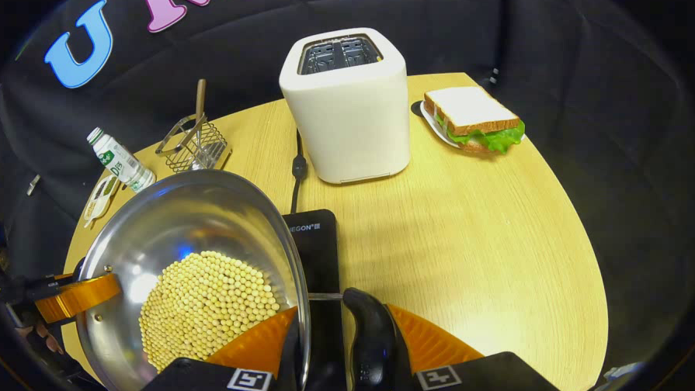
| the spot at 208,140 camera range (centimetres) | 39.3 |
| camera proximity the spot at 328,374 vs the spot at 307,84 | spot at 328,374 |
| the spot at 216,327 or the spot at 315,254 farther away | spot at 315,254 |
| nearest pick (the spot at 198,157, the spot at 362,80) | spot at 362,80 |
| distance between the spot at 362,80 and the spot at 315,254 (centimetres) | 18.0 |
| line length the spot at 198,157 to the spot at 208,140 (centimetres) | 5.4 |
